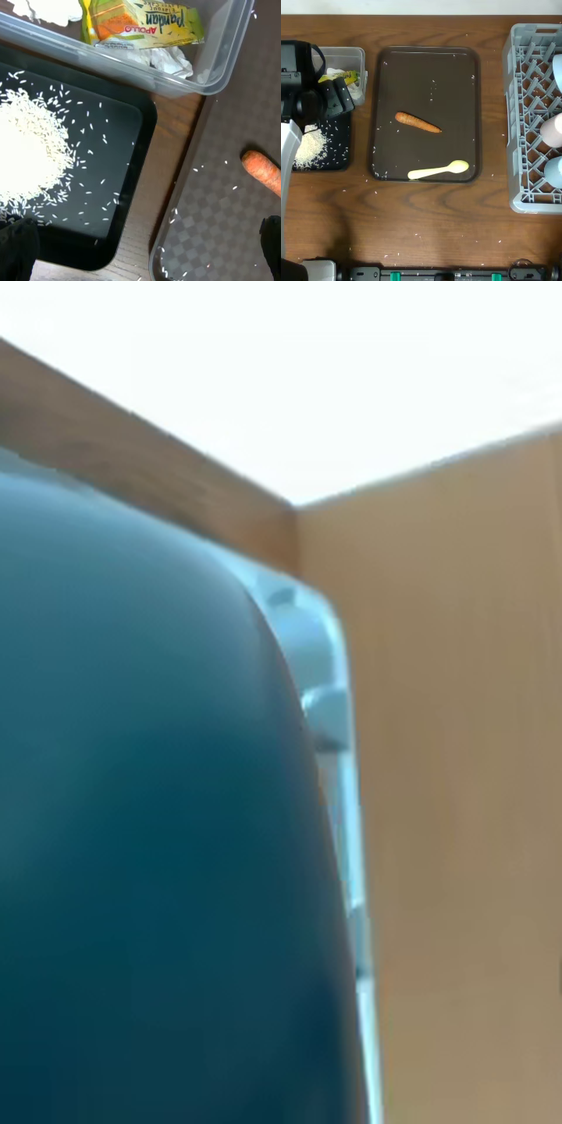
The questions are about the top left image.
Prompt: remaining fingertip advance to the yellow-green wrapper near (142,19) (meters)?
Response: around 0.203 meters

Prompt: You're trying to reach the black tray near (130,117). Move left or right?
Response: left

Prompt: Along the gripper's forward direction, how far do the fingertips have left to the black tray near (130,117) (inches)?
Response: around 8.1 inches

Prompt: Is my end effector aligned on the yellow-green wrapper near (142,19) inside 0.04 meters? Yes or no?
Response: no

